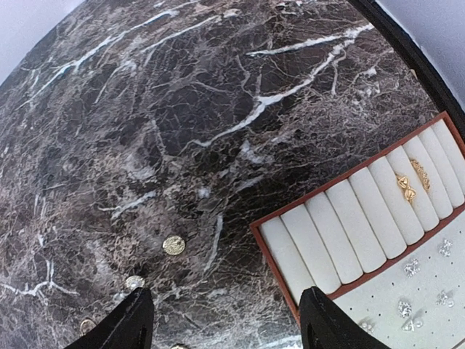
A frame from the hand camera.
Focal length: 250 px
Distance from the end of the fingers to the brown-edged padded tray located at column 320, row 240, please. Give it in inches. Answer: 3 inches
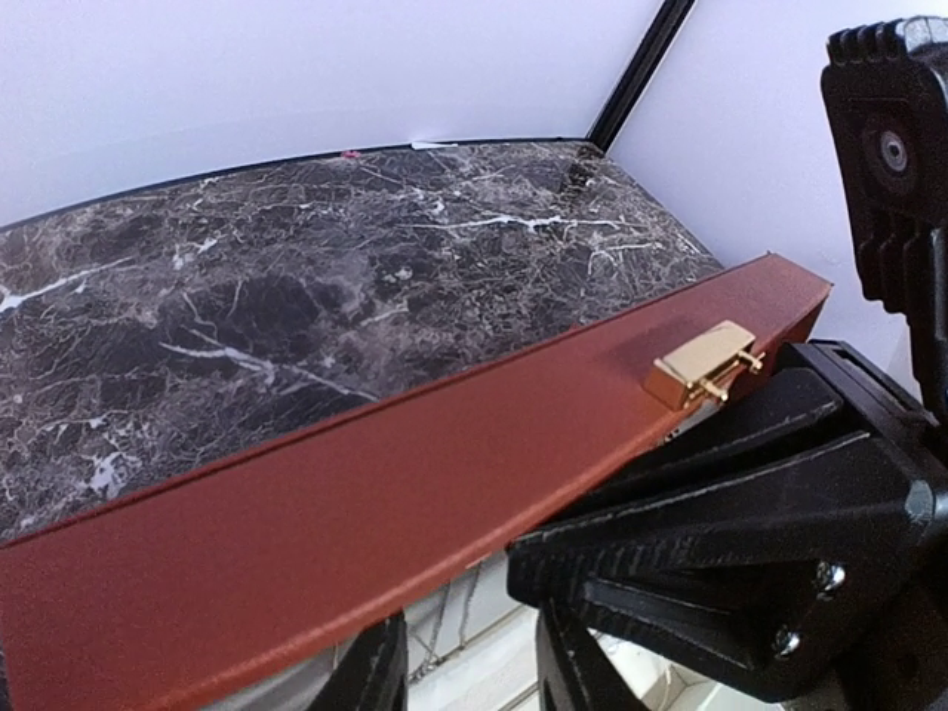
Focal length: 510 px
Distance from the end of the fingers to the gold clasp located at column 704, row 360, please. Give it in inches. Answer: 3 inches
